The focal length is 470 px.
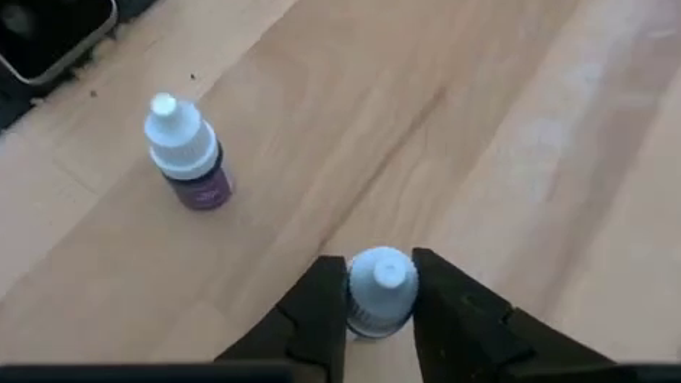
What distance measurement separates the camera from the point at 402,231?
0.153 meters

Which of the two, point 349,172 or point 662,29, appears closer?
point 349,172

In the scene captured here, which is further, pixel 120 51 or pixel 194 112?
pixel 120 51

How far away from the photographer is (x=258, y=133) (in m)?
0.163

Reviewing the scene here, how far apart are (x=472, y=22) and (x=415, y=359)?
132 mm

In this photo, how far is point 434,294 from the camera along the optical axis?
3.17 inches

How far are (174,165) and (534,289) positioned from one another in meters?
0.114

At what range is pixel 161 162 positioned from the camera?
0.123m

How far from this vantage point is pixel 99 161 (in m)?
0.155

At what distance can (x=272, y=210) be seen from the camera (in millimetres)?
153

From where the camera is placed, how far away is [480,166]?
16.4 cm

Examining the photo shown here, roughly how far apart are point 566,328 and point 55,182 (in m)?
0.169

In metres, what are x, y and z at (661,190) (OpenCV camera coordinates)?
(0.112, 0.000, 0.165)

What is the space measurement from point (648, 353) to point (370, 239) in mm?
90

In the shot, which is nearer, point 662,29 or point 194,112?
point 194,112

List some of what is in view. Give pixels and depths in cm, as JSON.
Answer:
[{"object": "white cap", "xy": [382, 276], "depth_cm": 8.8}]

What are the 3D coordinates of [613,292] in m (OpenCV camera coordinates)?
(0.086, 0.032, 0.150)

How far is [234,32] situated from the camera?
0.180m
